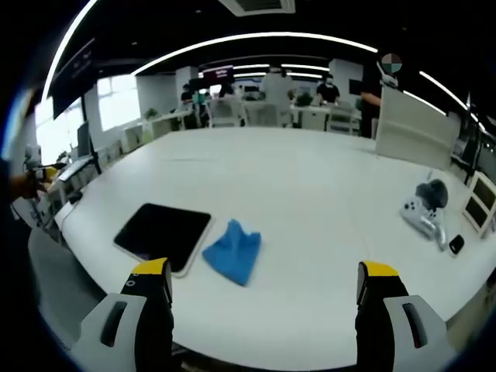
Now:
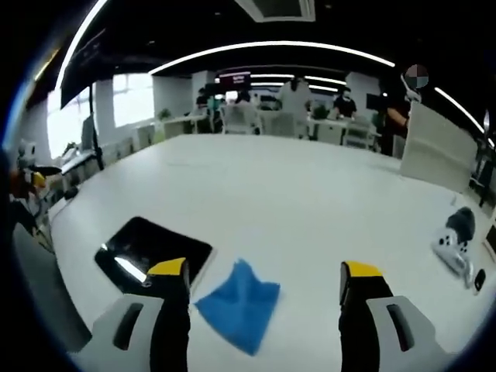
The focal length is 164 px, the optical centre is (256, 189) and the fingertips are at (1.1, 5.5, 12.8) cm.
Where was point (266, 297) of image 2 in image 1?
[251, 243]
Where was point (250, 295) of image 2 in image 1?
[240, 244]
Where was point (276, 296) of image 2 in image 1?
[259, 241]
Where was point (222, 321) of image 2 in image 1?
[220, 262]
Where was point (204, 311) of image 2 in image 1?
[207, 256]
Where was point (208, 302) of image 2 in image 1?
[210, 250]
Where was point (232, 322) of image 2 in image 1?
[228, 263]
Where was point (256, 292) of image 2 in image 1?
[244, 241]
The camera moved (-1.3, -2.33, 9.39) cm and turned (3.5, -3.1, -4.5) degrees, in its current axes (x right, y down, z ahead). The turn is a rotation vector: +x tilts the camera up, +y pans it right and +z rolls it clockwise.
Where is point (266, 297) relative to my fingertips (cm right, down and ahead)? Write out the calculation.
In image 1: (251, 243)
Lens distortion: too large to triangulate
Depth ≈ 16.9 cm
Right of the camera ≈ 1.1 cm
Down from the camera ≈ 13.1 cm
Offset = (right, down, depth) - fingertips = (1.1, 13.1, 16.9) - (1.1, 5.5, 12.8) = (0.0, 7.6, 4.1) cm
Between the fingers? no
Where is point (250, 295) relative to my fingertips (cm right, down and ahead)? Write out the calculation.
In image 1: (240, 244)
Lens distortion: too large to triangulate
Depth ≈ 16.9 cm
Right of the camera ≈ -0.8 cm
Down from the camera ≈ 12.8 cm
Offset = (right, down, depth) - fingertips = (-0.8, 12.8, 16.9) - (1.1, 5.5, 12.8) = (-1.9, 7.3, 4.1) cm
Between the fingers? no
